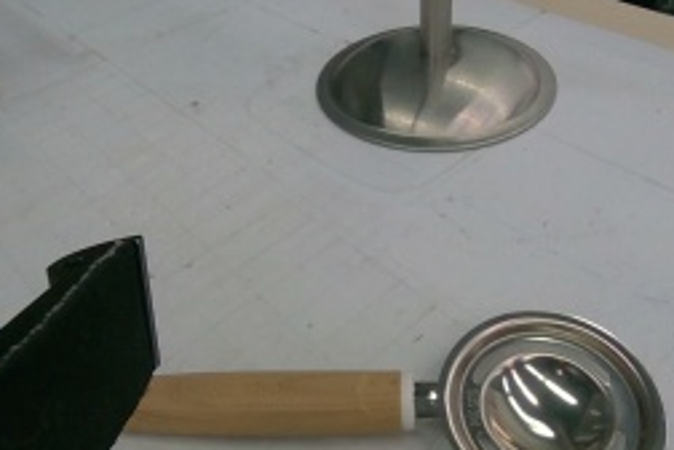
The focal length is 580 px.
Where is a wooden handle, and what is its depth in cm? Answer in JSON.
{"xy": [228, 403], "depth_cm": 19.5}
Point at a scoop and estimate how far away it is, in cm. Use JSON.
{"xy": [541, 397], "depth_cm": 19.5}
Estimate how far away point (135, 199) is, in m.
0.302
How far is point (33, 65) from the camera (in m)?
0.422
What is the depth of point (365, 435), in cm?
19.7
